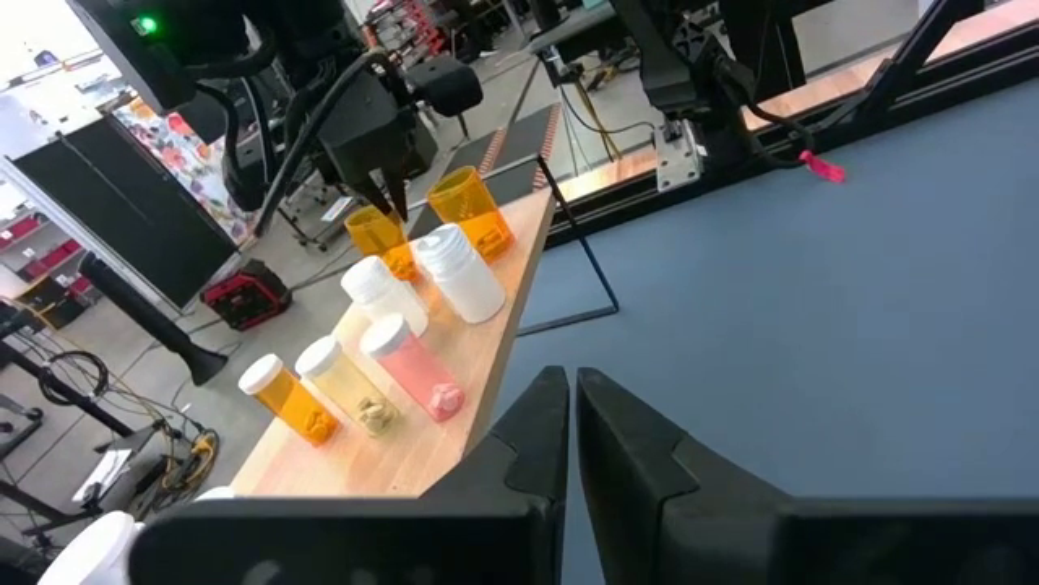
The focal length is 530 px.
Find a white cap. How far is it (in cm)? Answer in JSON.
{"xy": [319, 356], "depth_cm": 28.3}
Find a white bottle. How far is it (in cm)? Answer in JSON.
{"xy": [448, 259], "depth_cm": 32.5}
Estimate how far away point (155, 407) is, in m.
2.903
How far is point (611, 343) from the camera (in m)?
0.494
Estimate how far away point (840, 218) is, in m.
0.468
